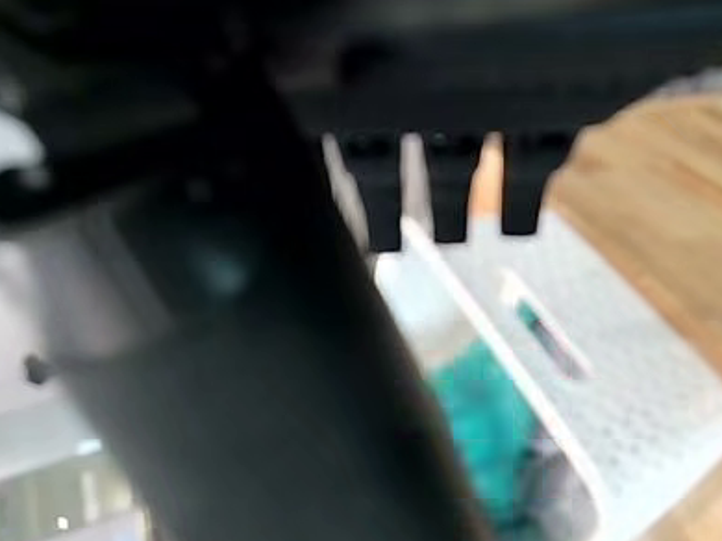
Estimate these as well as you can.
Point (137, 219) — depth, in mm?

67 millimeters

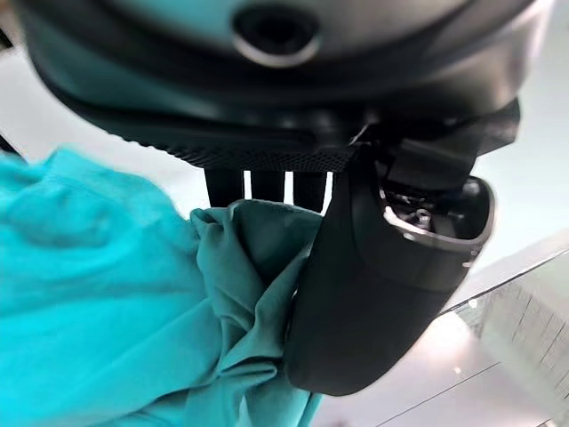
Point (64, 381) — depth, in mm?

126 millimeters

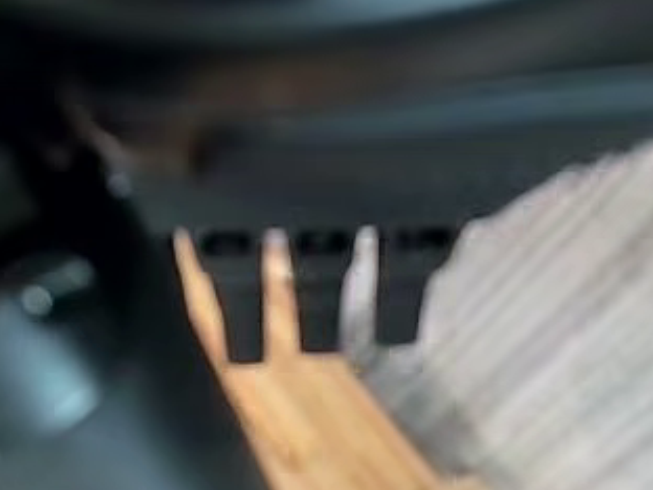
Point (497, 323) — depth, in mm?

650 millimeters

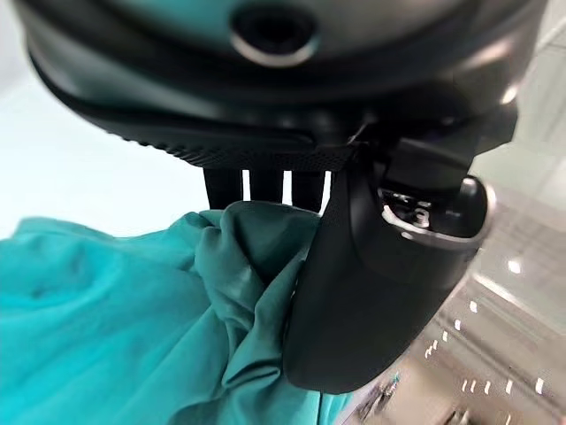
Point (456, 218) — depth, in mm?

68 millimeters

